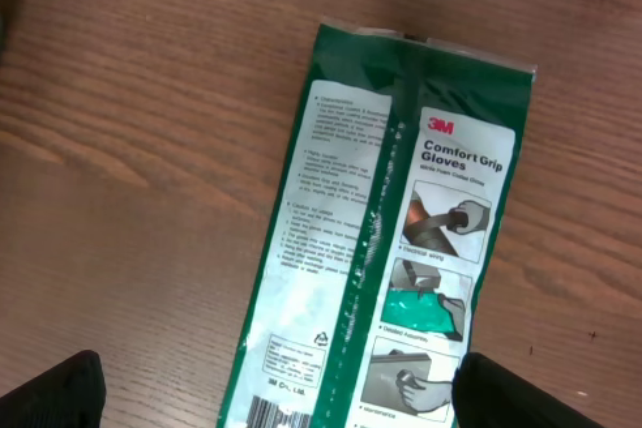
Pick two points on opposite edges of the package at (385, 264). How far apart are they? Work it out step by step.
Real size ~ 12.9 cm
Edges: (268, 237), (480, 286)
Size in pixels = sqrt((480 - 268)**2 + (286 - 237)**2) = 218 px
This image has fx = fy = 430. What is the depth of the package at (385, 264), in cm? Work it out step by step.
Distance from the camera = focal length * real size / size in pixels = 430 * 12.9 / 218 = 25.4 cm
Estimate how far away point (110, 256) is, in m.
0.27
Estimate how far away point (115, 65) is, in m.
0.28
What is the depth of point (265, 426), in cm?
24.7
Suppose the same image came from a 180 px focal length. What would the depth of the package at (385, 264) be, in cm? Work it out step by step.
Distance from the camera = focal length * real size / size in pixels = 180 * 12.9 / 218 = 10.7 cm
